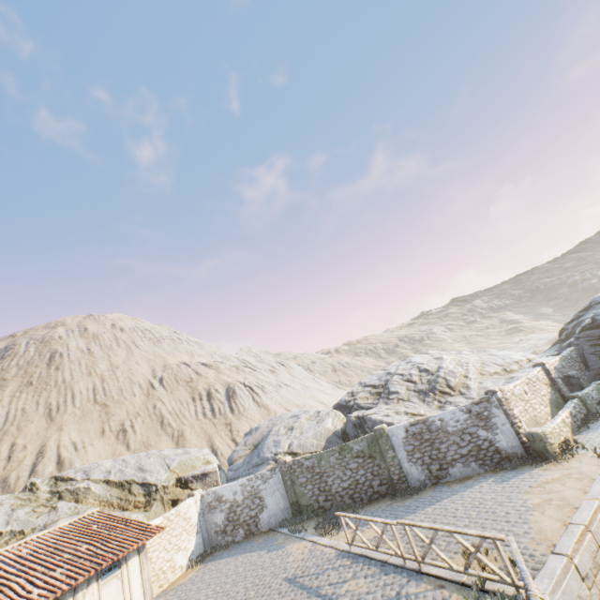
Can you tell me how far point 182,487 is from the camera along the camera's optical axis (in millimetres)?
19797

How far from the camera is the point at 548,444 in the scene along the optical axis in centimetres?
1284

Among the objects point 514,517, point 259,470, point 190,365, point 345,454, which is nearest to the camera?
point 514,517

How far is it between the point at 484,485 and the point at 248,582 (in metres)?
10.5

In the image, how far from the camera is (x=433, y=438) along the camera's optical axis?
15.1 metres

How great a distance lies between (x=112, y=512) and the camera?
17109mm

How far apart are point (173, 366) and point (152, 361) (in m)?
7.39

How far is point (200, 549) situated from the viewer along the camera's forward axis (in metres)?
17.1

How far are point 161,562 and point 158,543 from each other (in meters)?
0.85

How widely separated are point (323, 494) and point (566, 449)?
1166 cm

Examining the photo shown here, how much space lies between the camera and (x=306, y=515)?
16750 mm

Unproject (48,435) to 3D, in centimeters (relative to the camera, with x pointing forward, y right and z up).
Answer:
(3984, -3343, -1799)

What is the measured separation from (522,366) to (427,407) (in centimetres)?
1030

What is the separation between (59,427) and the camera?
41.4 m

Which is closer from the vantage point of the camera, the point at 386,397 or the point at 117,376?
the point at 386,397

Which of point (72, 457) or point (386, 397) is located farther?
point (72, 457)

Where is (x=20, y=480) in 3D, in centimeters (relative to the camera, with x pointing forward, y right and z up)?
(3241, -3023, -1949)

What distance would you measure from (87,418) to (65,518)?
32716 mm

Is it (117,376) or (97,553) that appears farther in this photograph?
(117,376)

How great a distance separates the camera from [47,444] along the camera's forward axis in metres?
37.7

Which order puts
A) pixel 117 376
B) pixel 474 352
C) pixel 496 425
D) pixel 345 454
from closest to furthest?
pixel 496 425, pixel 345 454, pixel 474 352, pixel 117 376

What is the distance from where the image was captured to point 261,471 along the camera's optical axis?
1920 cm

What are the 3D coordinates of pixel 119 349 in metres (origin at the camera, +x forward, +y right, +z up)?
(65.88, -39.63, -10.81)
